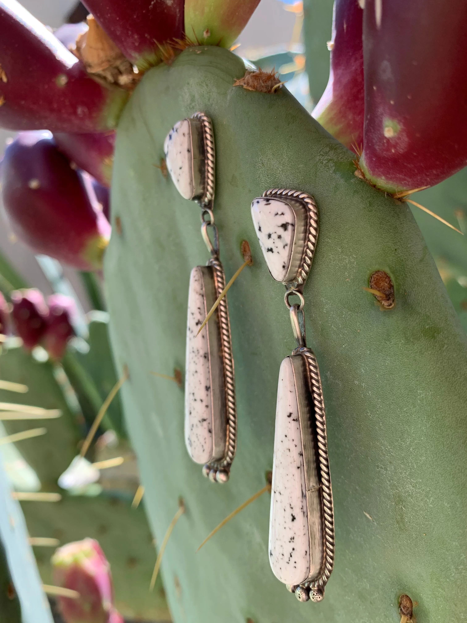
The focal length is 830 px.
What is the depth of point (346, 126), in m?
0.164
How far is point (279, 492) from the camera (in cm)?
14.1
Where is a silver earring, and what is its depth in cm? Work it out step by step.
Position in the image: (298, 410)
Endpoints: (286, 192), (307, 600)
Span in pixels = sqrt((307 - 286)**2 + (600 - 192)**2) = 409 px
Physical span ~ 6.9 cm
Distance from the camera = focal length * physical span / span in pixels = 830 * 6.9 / 409 = 14.0 cm
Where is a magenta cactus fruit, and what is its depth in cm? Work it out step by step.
Position in the image: (59, 324)
Endpoints: (55, 359), (63, 294)
Span in pixels = sqrt((63 - 55)**2 + (359 - 294)**2) = 65 px
Physical span ~ 3.0 cm
Distance from the camera = focal length * physical span / span in pixels = 830 * 3.0 / 65 = 38.3 cm
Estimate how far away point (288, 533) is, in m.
0.139
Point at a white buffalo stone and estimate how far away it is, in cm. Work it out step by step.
Position in the image: (287, 488)
Endpoints: (286, 357), (289, 583)
Span in pixels = sqrt((289 - 286)**2 + (583 - 357)**2) = 226 px
Physical span ~ 3.8 cm
Distance from the camera = focal length * physical span / span in pixels = 830 * 3.8 / 226 = 14.0 cm
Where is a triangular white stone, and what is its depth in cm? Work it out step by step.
Position in the image: (280, 234)
Endpoints: (274, 197), (288, 281)
Span in pixels = sqrt((288 - 274)**2 + (281 - 197)**2) = 85 px
Physical span ~ 1.4 cm
Distance from the camera = focal length * physical span / span in pixels = 830 * 1.4 / 85 = 13.7 cm
